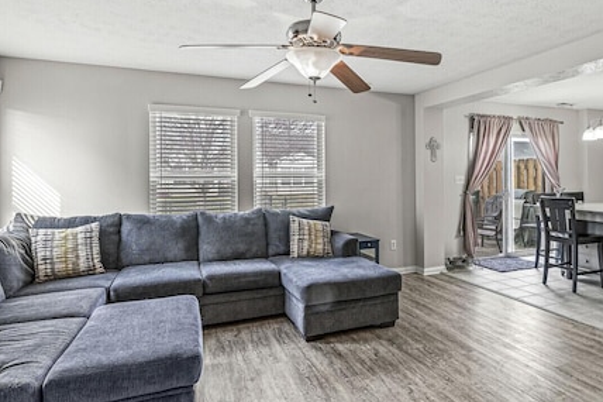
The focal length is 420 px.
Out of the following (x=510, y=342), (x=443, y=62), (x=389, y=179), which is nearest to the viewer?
(x=510, y=342)

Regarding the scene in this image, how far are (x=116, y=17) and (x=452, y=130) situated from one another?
4.69 m

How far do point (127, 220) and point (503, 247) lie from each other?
5491 millimetres

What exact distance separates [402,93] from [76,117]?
3878 mm

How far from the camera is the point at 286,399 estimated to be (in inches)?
102

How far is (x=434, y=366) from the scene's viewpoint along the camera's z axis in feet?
9.59

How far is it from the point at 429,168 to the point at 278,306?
9.36 feet

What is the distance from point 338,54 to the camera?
245 centimetres

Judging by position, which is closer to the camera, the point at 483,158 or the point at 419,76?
the point at 419,76

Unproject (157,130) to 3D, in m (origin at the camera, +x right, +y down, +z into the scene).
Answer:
(-1.53, -0.77, 4.66)

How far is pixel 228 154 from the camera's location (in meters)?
4.91

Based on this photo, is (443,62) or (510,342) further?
(443,62)

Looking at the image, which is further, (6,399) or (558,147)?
(558,147)

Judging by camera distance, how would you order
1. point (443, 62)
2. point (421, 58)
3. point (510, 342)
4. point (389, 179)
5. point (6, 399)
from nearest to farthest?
1. point (6, 399)
2. point (421, 58)
3. point (510, 342)
4. point (443, 62)
5. point (389, 179)

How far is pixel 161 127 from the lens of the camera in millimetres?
4683

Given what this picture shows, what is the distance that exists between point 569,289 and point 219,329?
3.91 m

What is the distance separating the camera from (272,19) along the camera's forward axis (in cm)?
301

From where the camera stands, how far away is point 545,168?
21.8 feet

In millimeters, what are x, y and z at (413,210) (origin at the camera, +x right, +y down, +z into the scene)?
(1590, 133, 5733)

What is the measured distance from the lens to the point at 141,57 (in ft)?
13.5

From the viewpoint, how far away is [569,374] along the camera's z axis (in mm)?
2682

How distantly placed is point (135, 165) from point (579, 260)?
5.59 m

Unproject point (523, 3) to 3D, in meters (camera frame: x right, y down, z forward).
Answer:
(1.48, -1.32, 2.57)
